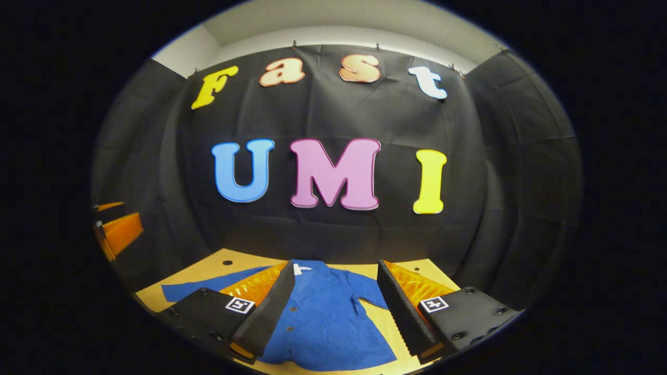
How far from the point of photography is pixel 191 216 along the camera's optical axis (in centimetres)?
61.4

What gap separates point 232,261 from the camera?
604 millimetres

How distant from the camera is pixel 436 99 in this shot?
57.9 centimetres

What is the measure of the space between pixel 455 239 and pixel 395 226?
37.2 centimetres

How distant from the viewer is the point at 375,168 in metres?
0.592

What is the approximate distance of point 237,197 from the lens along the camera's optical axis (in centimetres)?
60.8

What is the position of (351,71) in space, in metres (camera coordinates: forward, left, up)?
(0.576, -0.082, 0.627)

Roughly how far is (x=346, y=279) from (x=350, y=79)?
924 mm

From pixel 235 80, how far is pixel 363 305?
1.200 m

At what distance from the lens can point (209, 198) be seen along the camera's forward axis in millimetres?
613

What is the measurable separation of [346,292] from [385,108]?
30.70 inches

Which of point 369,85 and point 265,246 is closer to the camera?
point 369,85

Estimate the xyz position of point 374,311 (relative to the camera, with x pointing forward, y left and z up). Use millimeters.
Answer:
(357, -119, -394)

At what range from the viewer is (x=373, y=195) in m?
0.606

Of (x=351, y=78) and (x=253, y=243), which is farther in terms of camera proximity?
(x=253, y=243)

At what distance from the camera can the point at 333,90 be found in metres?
0.575
